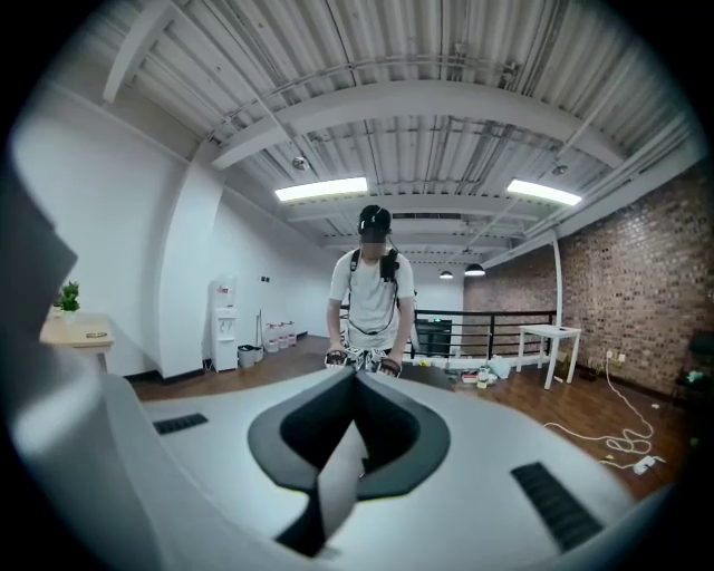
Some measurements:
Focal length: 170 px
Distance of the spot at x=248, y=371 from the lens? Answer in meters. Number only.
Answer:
1.981
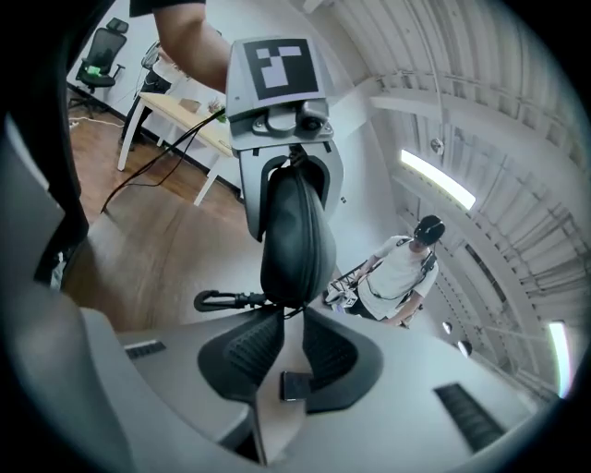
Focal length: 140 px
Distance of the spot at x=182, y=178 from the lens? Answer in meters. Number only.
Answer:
1.618
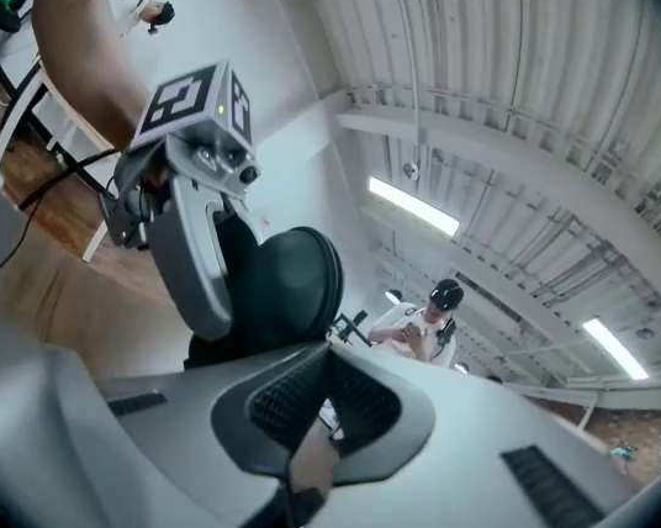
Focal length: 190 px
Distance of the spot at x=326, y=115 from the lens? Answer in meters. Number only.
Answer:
1.921
